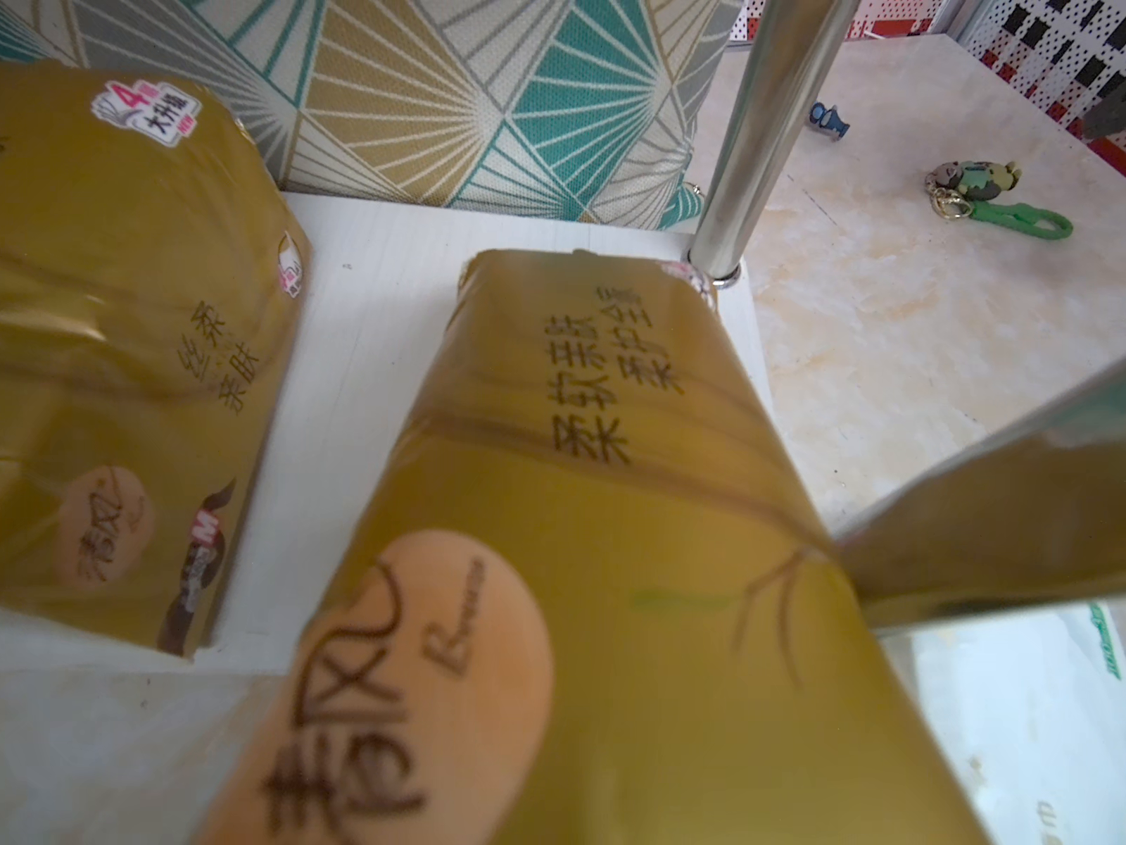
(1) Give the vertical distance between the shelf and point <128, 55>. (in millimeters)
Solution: ~58 mm
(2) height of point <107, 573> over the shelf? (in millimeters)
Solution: ~46 mm
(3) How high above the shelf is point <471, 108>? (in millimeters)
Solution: ~52 mm
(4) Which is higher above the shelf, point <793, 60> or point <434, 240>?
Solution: point <793, 60>
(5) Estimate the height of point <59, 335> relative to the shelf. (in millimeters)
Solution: ~72 mm
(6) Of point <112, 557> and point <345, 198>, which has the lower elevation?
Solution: point <345, 198>
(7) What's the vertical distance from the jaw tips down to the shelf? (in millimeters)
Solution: ~60 mm
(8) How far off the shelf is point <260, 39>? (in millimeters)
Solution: ~72 mm
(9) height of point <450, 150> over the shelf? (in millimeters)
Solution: ~32 mm
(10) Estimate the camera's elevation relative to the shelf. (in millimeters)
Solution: ~167 mm
